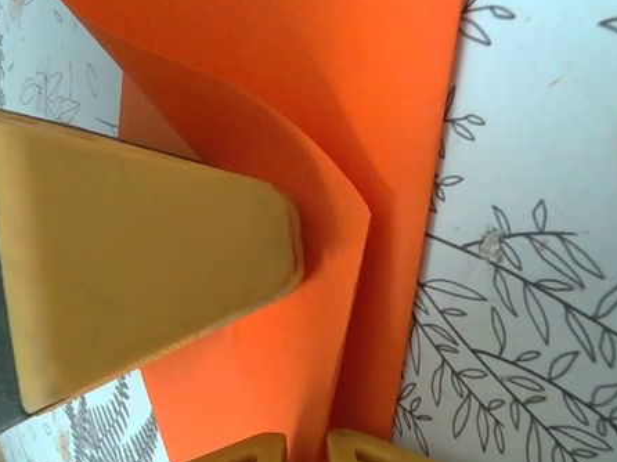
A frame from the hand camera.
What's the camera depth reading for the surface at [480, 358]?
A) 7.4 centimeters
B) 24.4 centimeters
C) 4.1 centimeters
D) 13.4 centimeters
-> A
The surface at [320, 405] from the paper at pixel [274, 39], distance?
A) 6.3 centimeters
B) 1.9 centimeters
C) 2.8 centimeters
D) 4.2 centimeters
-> A
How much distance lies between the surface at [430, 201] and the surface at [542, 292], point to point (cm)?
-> 2.0 centimeters
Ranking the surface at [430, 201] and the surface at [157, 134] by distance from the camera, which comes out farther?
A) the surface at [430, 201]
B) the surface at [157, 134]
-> B
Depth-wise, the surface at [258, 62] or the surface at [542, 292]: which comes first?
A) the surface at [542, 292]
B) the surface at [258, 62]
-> A
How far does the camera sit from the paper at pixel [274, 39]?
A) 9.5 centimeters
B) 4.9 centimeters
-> A
